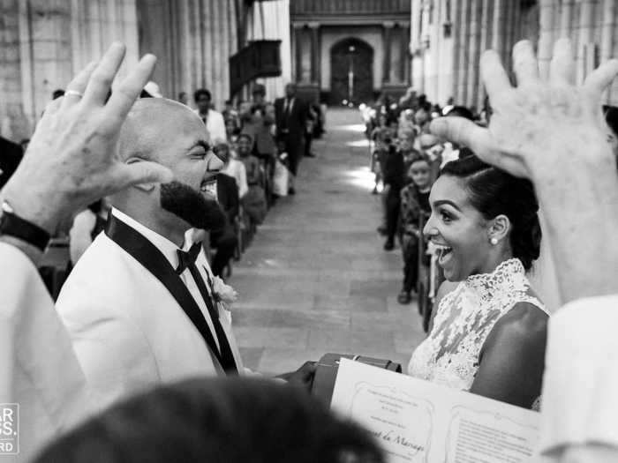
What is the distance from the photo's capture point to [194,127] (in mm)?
2498

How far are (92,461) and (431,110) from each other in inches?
585

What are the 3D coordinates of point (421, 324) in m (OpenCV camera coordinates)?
(1.19, 0.99, 7.42)

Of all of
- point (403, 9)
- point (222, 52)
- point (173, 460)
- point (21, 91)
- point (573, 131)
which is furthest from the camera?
point (403, 9)

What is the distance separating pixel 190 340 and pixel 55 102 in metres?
1.02

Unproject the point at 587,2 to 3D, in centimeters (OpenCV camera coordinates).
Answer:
(343, -283, 862)

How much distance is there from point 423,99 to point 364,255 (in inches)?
287

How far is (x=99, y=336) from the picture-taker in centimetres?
192

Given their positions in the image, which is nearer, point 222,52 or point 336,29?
point 222,52

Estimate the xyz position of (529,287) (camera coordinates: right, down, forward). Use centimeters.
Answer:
(68, 17, 216)

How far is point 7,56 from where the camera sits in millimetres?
9281

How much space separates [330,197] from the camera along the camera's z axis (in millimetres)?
14656

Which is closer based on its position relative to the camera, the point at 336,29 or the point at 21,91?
the point at 21,91

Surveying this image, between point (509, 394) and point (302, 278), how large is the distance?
289 inches

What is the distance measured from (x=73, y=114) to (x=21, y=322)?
0.36 m

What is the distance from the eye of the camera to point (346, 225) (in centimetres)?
1224

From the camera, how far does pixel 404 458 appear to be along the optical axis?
153cm

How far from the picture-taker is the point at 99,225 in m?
5.40

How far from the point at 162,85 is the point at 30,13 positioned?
283 inches

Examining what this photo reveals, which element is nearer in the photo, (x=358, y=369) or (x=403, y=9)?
(x=358, y=369)

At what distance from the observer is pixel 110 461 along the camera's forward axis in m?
0.54

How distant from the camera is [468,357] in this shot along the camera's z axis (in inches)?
83.8

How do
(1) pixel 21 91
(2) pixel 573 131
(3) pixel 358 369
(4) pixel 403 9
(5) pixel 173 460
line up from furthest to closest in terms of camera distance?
1. (4) pixel 403 9
2. (1) pixel 21 91
3. (3) pixel 358 369
4. (2) pixel 573 131
5. (5) pixel 173 460
